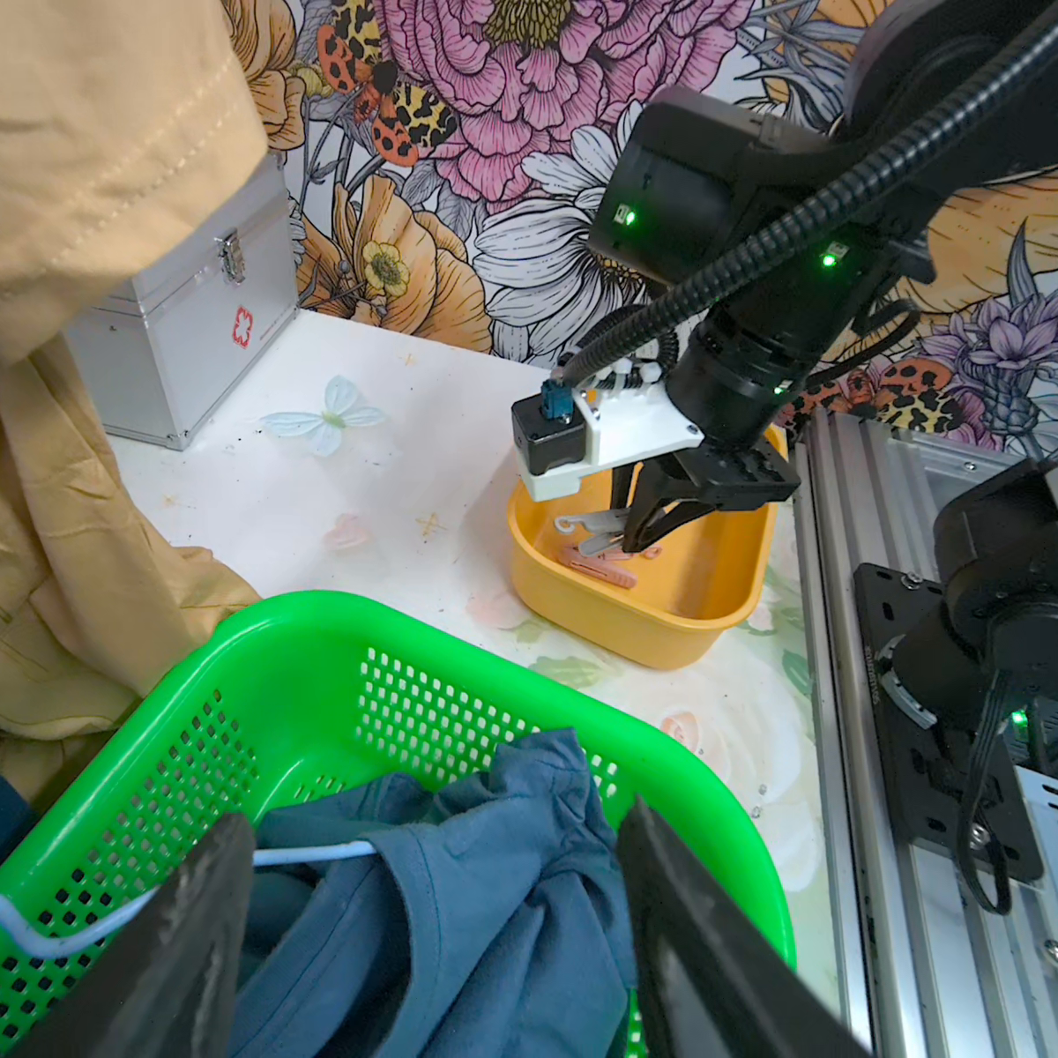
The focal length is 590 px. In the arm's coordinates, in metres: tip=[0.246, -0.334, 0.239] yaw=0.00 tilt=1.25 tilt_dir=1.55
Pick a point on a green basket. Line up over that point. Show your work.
Green basket: at (324, 696)
Spot straight below the gripper: (419, 999)
Error right in the picture ≈ -0.055 m
Error up in the picture ≈ 0.130 m
Picture right, in the arm's axes = (cos(yaw), sin(yaw)) = (cos(0.00), sin(0.00)) = (1.000, 0.000)
Picture up, in the arm's axes = (-sin(yaw), cos(yaw)) = (0.000, 1.000)
Move = error right × picture right + error up × picture up = -0.055 × (1.000, 0.000) + 0.130 × (0.000, 1.000) = (-0.055, 0.130) m
Target = tip + move = (0.246, -0.334) + (-0.055, 0.130) = (0.191, -0.204) m
Distance to move = √((-0.055)² + 0.130²) = 0.141 m
Lined up already (within 0.02 m)? 0.141 ≥ 0.02, so no
